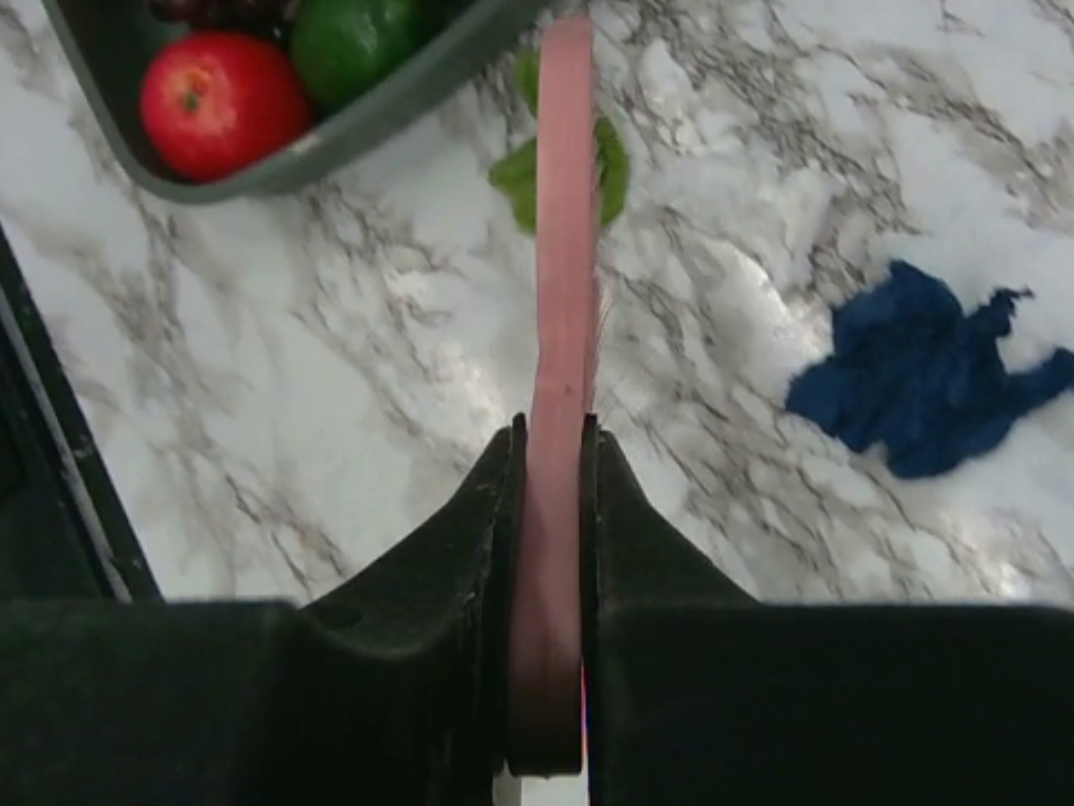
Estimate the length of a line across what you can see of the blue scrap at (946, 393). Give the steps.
Real size ≈ 8.5 cm
Edges: (898, 477), (1006, 290)
Apparent size = √((1006 − 898)² + (477 − 290)²) = 216 px
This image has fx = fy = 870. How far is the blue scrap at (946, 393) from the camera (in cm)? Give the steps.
Depth = focal length × real size / apparent size = 870 × 8.5 / 216 = 34.2 cm
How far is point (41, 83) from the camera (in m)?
0.522
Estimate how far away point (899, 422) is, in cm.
33.6
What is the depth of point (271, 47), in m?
0.419
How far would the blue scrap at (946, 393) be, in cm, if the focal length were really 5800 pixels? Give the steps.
Depth = focal length × real size / apparent size = 5800 × 8.5 / 216 = 228.2 cm
